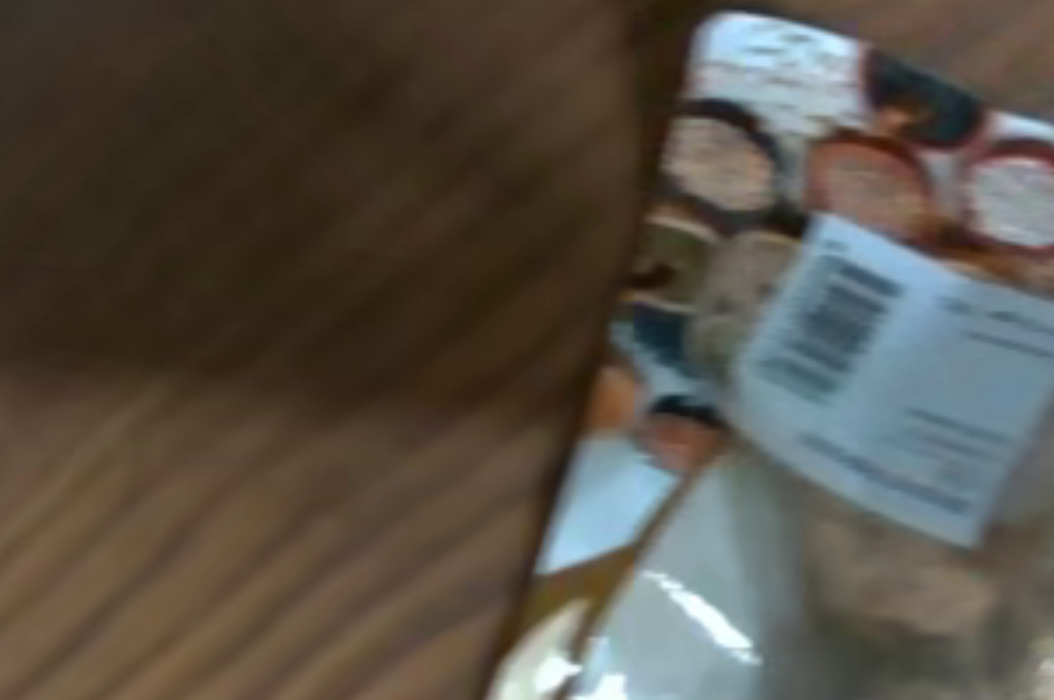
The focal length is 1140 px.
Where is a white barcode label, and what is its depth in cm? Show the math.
Location: (905, 383)
Opposite edges: (771, 302), (1033, 444)
Apparent span = sqrt((1033 - 771)^2 + (444 - 302)^2) = 298 px
Physical span: about 4.9 cm
Depth = focal length * physical span / apparent span = 1140 * 4.9 / 298 = 18.7 cm
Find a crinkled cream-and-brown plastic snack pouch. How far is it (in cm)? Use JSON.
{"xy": [919, 638], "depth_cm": 17.3}
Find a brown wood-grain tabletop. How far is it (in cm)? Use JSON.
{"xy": [40, 603], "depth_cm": 21.5}
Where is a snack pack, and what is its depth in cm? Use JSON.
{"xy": [919, 530], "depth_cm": 16.9}
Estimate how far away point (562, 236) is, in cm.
20.1
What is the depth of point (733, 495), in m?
0.193
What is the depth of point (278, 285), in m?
0.205
